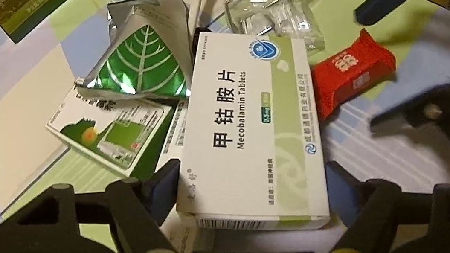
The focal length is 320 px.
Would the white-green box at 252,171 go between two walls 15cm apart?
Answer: Yes.
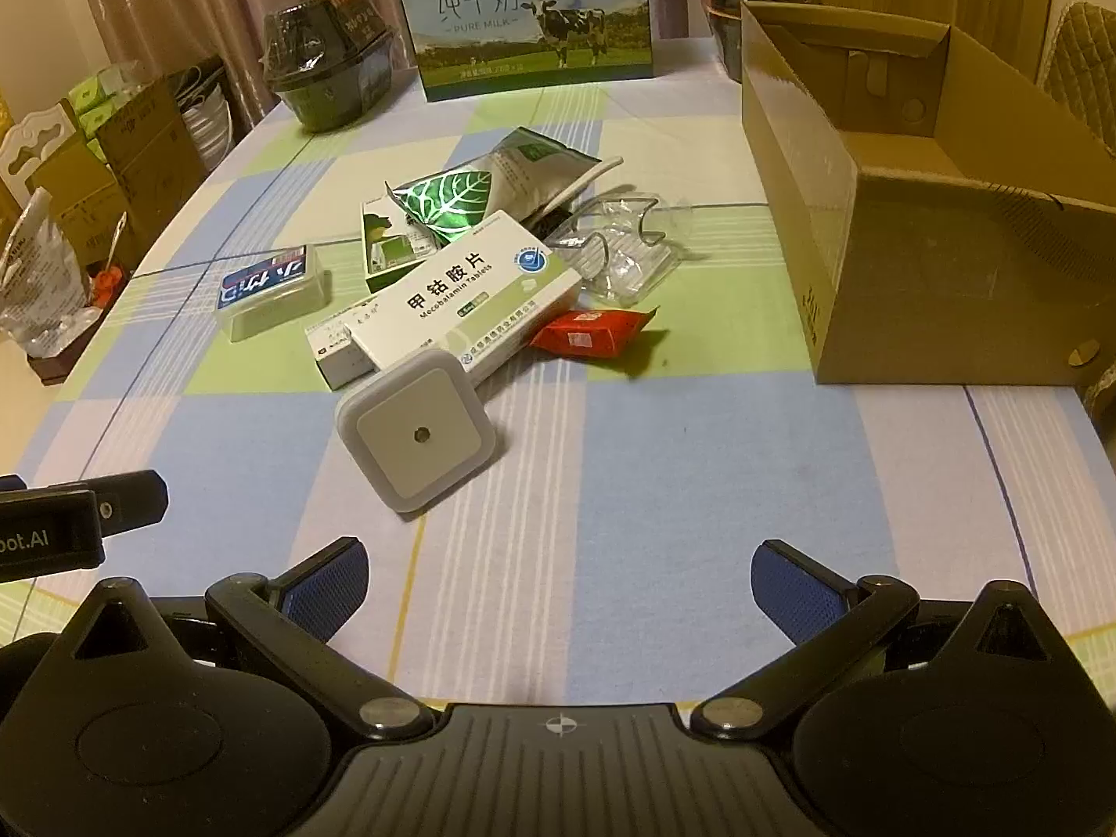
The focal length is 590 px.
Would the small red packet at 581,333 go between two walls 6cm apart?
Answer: Yes.
